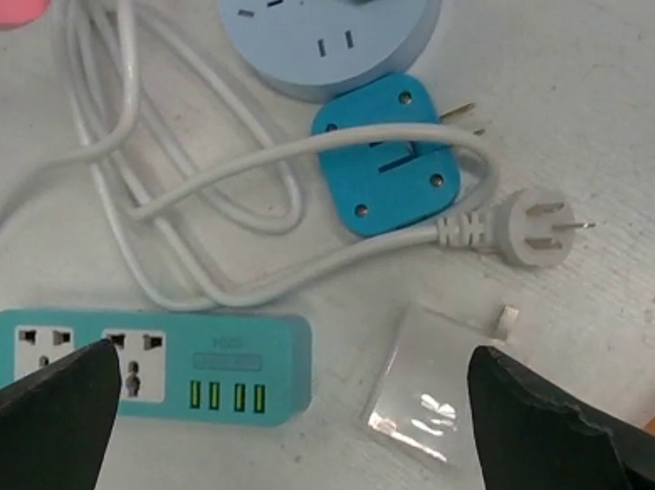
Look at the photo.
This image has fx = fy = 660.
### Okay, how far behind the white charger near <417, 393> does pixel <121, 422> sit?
~6.4 cm

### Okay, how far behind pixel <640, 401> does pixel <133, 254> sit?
~4.9 cm

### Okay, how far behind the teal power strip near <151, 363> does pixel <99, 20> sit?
~4.7 cm

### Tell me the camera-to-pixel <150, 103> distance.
~34.4 cm

